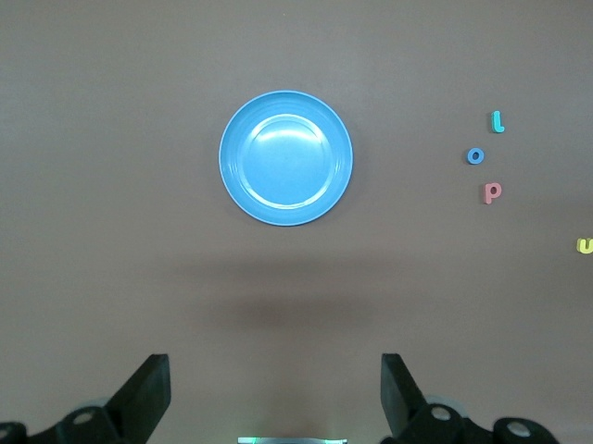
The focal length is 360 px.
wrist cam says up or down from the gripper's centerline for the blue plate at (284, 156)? up
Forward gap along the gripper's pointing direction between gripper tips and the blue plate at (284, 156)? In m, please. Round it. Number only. 0.39
